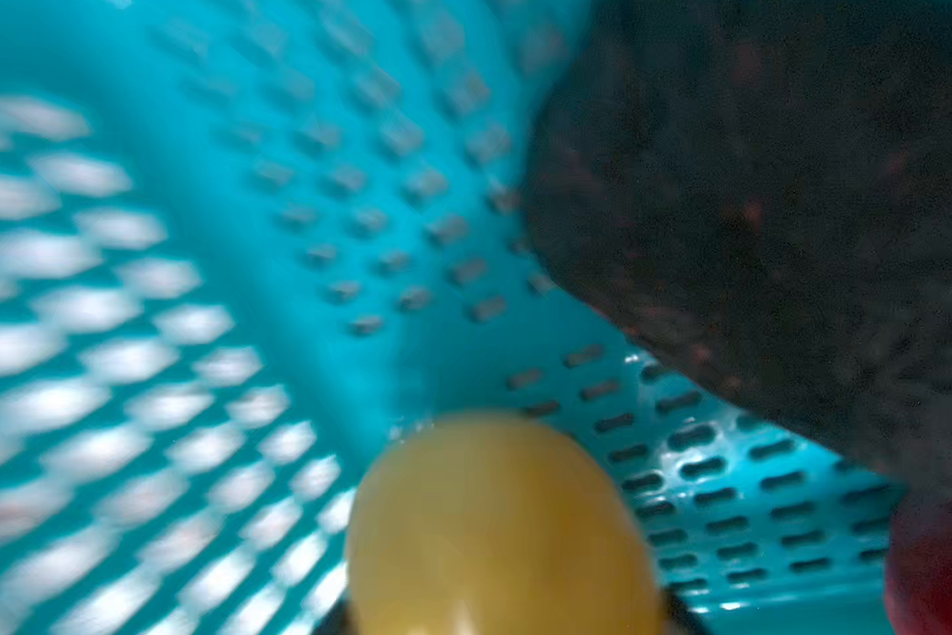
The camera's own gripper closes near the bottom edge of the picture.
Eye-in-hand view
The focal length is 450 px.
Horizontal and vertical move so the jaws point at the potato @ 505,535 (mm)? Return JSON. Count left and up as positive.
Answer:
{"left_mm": -1, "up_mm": 29}
